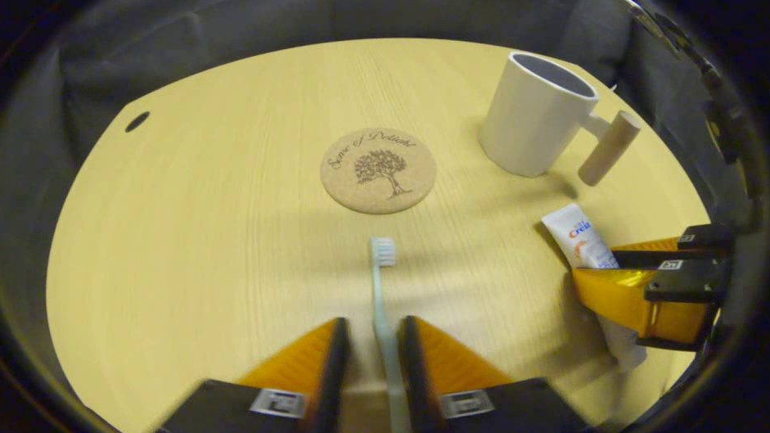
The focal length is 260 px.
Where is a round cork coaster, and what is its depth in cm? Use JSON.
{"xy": [378, 163], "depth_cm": 22.2}
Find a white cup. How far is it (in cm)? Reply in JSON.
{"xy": [545, 100], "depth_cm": 15.0}
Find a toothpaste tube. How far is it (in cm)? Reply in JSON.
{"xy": [589, 255], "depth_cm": 15.9}
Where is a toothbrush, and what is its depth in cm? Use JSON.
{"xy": [381, 245], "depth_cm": 18.5}
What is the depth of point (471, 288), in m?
0.170
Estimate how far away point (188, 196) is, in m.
0.215
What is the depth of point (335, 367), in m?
0.097
